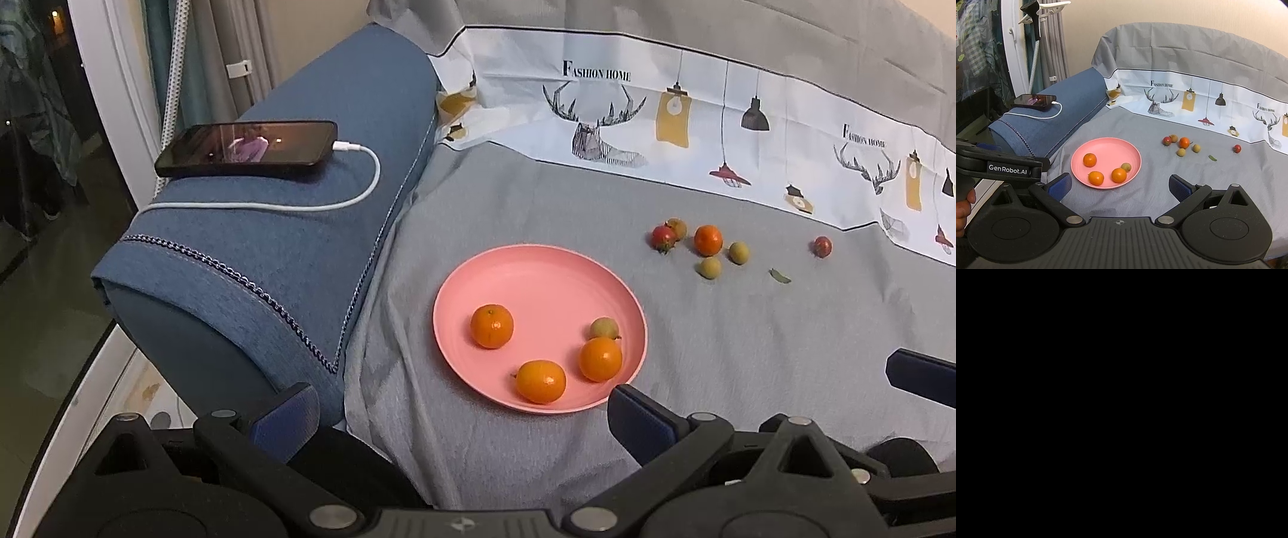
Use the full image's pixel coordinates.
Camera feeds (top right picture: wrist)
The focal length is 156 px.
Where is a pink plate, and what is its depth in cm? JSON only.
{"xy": [1109, 149], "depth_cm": 50.0}
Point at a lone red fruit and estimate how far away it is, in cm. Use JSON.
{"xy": [1237, 148], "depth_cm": 46.0}
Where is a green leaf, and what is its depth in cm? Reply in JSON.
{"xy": [1213, 158], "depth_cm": 45.5}
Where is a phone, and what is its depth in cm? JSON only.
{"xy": [1036, 100], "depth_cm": 43.7}
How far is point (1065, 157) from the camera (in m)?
0.449
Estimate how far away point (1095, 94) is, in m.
0.672
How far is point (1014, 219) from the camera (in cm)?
4.8
